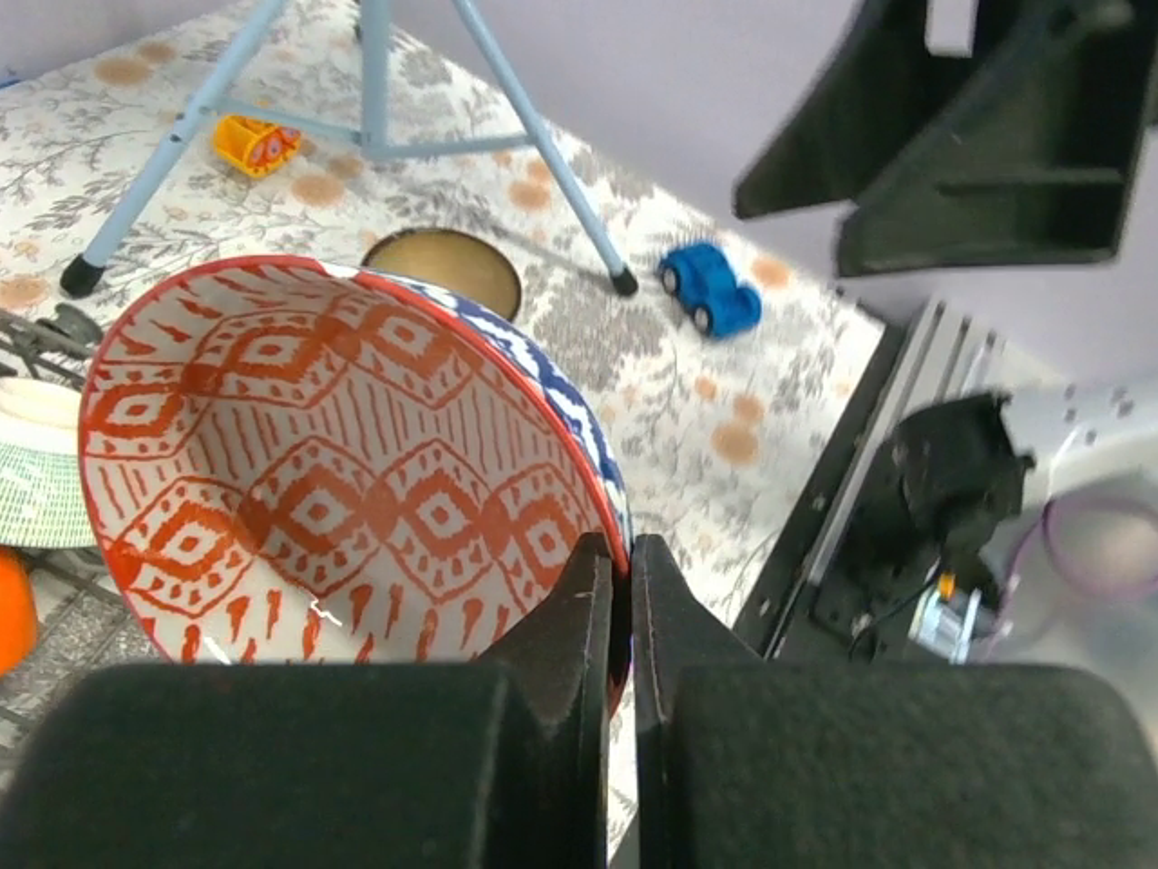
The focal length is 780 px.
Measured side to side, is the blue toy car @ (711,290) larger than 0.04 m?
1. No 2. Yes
2
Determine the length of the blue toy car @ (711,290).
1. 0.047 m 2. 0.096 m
2
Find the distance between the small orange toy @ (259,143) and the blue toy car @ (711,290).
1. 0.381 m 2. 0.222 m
1
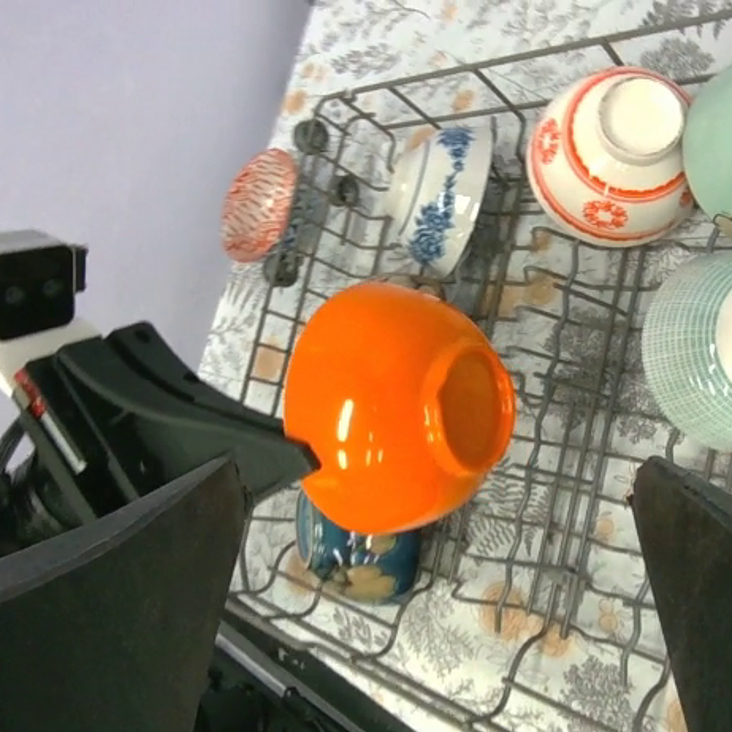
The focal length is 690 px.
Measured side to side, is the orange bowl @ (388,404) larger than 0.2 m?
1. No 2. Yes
1
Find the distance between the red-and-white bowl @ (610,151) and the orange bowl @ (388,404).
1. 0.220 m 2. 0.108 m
1
